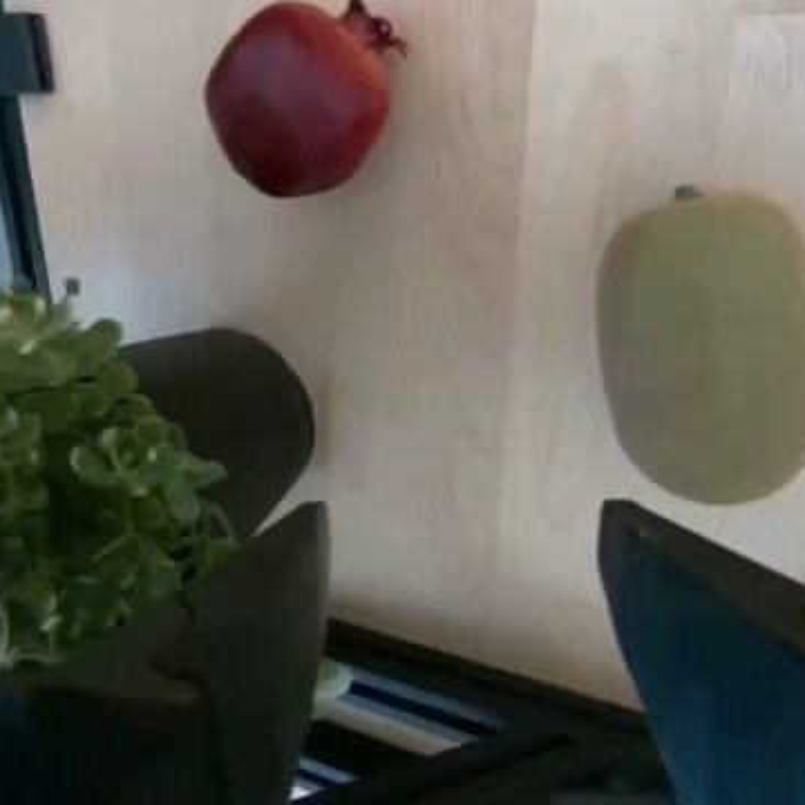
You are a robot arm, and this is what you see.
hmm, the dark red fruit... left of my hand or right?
That's left.
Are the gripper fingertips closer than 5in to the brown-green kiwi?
yes
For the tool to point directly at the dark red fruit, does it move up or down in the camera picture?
Nudge it up.
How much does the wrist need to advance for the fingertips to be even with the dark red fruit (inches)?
Around 3.7in forward.
